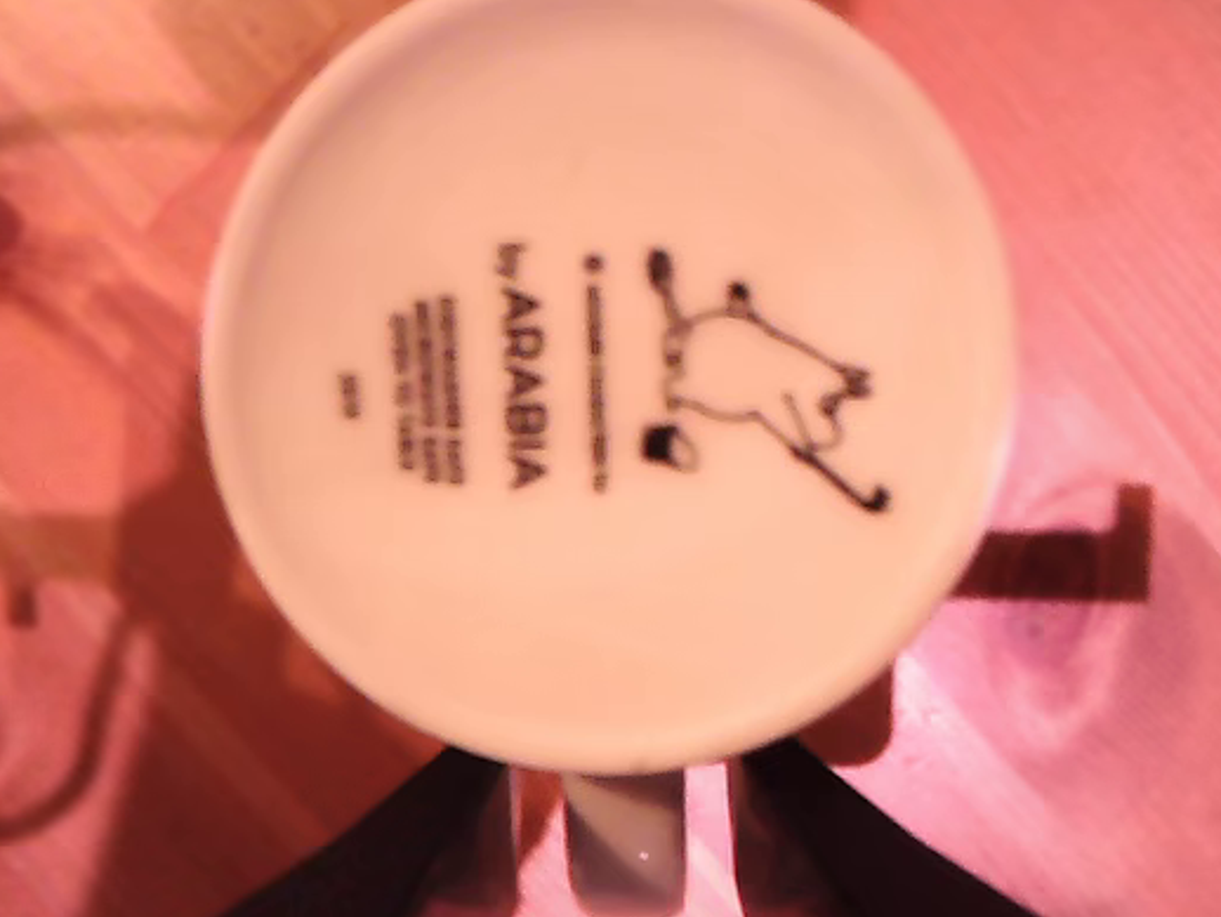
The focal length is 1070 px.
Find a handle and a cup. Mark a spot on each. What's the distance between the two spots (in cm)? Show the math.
Handle: pixel (625, 823), depth ≈ 11.5 cm
Cup: pixel (609, 364), depth ≈ 9.0 cm
Difference in the image plane ≈ 4.6 cm
Depth difference = 11.5 - 9.0 = 2.5 cm
Straight-line distance = √(difference in the image plane² + depth difference²) = √(4.6² + 2.5²) = 5.2 cm
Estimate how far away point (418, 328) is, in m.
0.091
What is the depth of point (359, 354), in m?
0.091
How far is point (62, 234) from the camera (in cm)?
17.4
